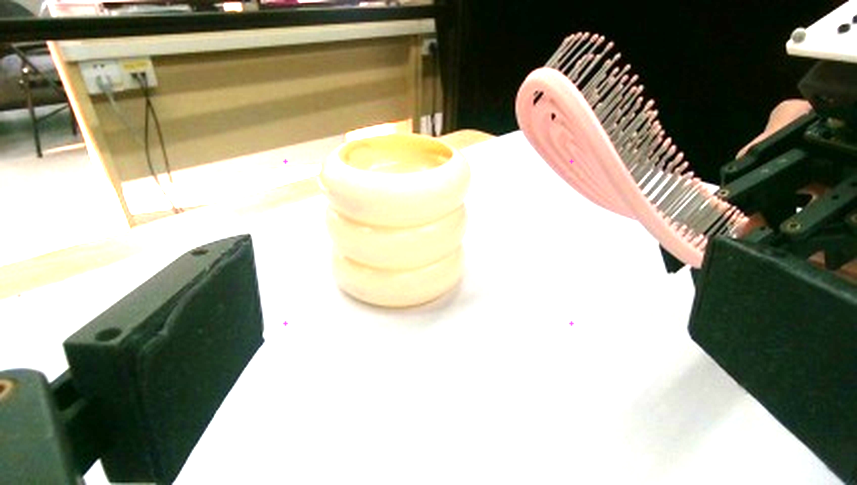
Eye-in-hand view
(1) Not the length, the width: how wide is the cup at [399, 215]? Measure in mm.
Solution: 98 millimetres
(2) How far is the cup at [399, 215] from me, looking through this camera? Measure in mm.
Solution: 267 millimetres
